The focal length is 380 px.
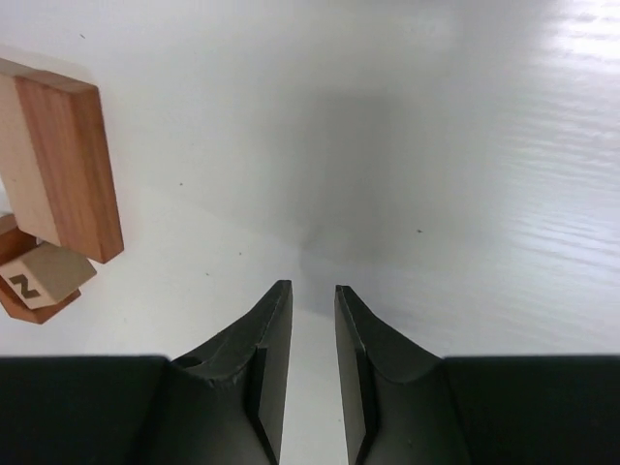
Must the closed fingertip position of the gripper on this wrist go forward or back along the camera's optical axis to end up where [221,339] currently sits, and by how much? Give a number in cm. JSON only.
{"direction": "back", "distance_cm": 6.1}

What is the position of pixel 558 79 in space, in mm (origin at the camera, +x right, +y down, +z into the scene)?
(65, -42, 101)

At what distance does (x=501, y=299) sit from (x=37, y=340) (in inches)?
13.78

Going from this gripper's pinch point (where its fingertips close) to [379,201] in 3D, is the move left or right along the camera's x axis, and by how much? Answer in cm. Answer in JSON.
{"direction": "right", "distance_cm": 2.5}

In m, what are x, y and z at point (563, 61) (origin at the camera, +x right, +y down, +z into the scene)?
(0.065, -0.046, 0.099)

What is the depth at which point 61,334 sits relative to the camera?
11.42 inches

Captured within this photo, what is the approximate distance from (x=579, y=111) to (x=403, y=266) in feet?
0.247

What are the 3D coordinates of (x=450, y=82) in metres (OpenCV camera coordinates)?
(0.039, -0.045, 0.111)

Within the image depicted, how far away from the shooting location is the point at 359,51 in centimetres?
11.5

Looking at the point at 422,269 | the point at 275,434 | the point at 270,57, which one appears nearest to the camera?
the point at 275,434

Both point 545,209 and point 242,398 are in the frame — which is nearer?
point 242,398

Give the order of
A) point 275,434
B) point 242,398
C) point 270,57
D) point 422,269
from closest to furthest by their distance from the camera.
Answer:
point 242,398, point 275,434, point 270,57, point 422,269

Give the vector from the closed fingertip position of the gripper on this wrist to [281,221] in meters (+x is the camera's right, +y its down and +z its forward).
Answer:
(-0.012, -0.028, 0.010)

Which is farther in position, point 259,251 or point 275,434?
point 259,251

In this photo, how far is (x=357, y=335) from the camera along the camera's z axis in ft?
0.295

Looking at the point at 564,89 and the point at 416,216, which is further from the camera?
the point at 416,216

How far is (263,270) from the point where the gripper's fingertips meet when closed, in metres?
0.037

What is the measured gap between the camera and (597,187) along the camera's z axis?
11.1cm

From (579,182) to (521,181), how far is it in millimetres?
16

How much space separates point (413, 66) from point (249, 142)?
65 millimetres

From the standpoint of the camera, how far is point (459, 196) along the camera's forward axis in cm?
12.7

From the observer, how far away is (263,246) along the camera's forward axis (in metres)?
0.170

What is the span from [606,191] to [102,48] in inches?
7.22

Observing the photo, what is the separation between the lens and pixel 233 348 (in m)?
0.082

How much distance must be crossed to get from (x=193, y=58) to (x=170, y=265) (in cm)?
10.7

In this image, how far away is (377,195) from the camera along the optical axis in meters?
0.138

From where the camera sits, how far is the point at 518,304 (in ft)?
0.457
